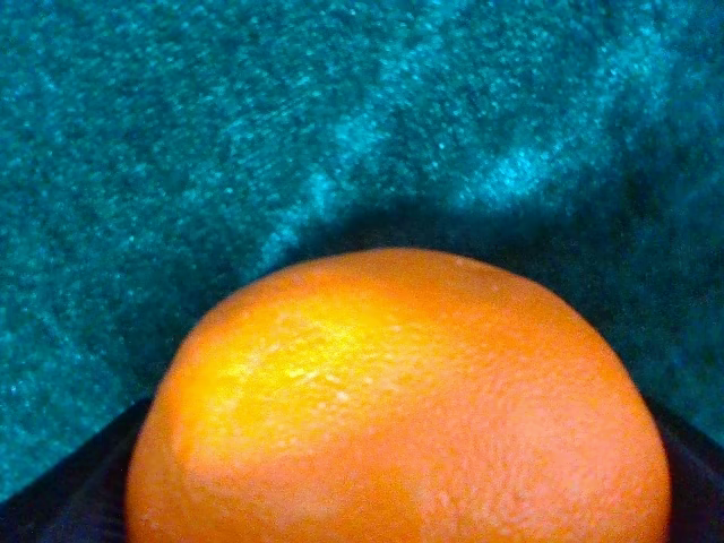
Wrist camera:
Question: depth of the orange near (396, 395)
(in cm) Tell me briefly.
Answer: Depth: 7.8 centimetres.

Question: Any idea how far the orange near (396, 395) is from pixel (269, 101)? (in cm) Tell me briefly.
Answer: Close to 5.3 centimetres.

Question: depth from camera for pixel (98, 212)
(in cm) Tell me briefly.
Answer: 11.3 centimetres or so.

